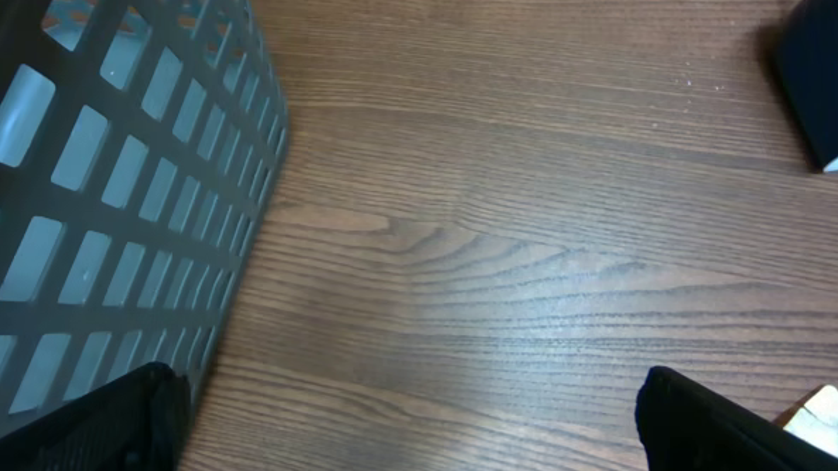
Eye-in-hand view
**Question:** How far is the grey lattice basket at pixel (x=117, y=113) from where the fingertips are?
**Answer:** Around 142 millimetres, I'd say.

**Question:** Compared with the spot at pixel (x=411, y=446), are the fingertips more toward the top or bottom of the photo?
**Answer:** The fingertips are closer to the top edge than the spot at pixel (x=411, y=446).

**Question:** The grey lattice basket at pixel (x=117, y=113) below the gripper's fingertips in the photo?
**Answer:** No.

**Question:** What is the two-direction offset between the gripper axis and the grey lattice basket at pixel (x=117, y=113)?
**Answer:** You'd move 100 millimetres left and 37 millimetres up.

